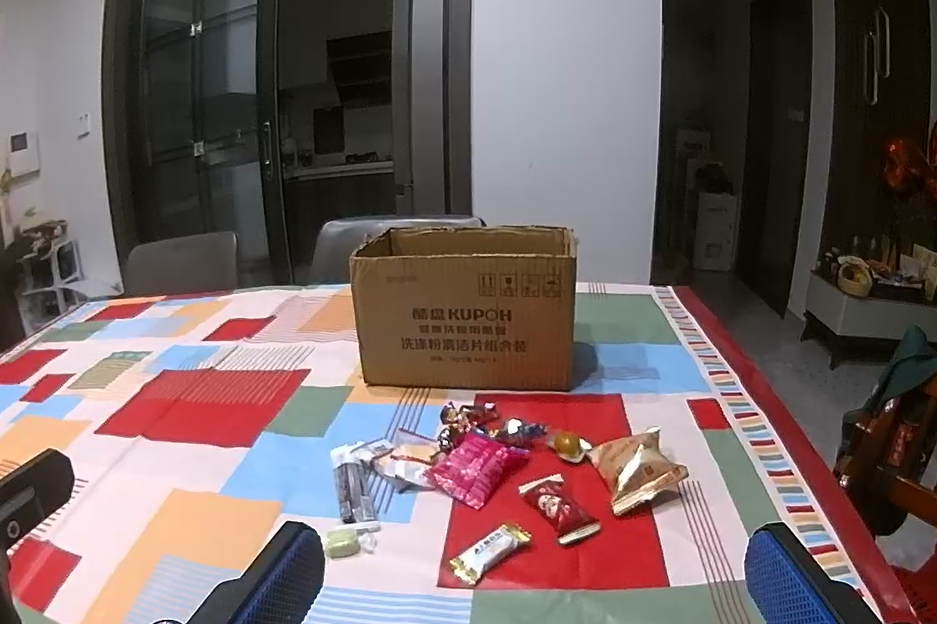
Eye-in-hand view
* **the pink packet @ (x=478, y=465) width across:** 61 mm
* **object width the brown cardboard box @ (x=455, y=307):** 228 mm
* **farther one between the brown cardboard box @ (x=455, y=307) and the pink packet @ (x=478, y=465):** The brown cardboard box
